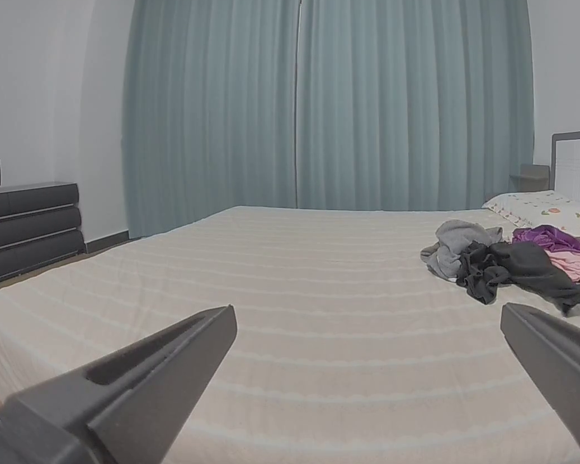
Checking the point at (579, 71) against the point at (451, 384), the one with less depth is the point at (451, 384).
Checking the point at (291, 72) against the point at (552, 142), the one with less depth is the point at (552, 142).
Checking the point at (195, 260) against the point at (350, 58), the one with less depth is the point at (195, 260).
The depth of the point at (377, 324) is 54.8 centimetres.
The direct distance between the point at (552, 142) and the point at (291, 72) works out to 179.8 centimetres.
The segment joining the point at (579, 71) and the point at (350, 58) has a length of 143.3 centimetres.
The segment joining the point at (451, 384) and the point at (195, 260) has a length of 78.6 centimetres.
